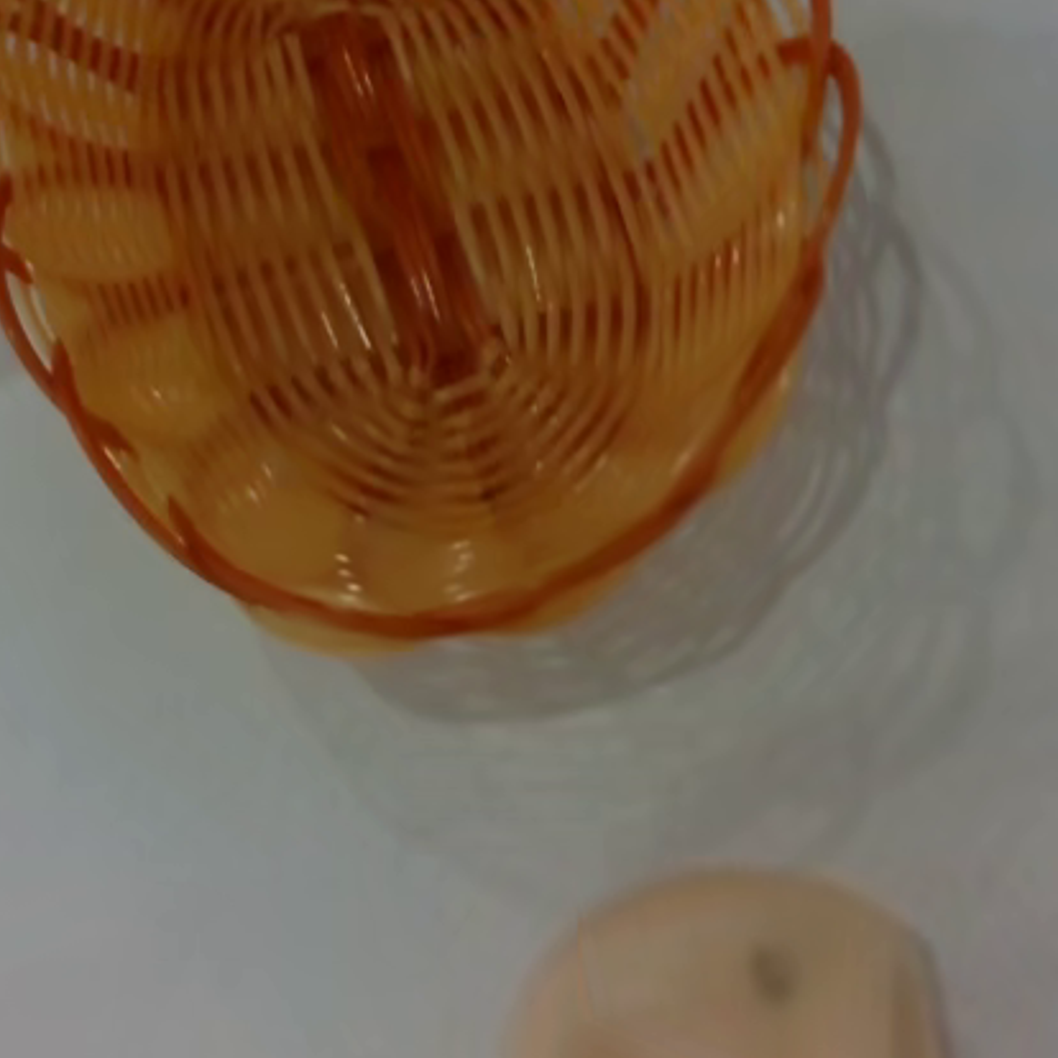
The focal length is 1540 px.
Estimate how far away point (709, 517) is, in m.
0.27
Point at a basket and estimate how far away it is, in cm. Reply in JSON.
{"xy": [389, 256], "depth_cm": 26.7}
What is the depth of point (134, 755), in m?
0.26
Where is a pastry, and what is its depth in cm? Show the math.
Pixel: (732, 1003)
Endpoints: (527, 985), (936, 985)
Span in pixels = 936 - 527 = 409 px
Physical span ≈ 6.1 cm
Depth = focal length × physical span / span in pixels = 1540 × 6.1 / 409 = 23.0 cm
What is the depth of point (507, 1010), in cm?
24.1
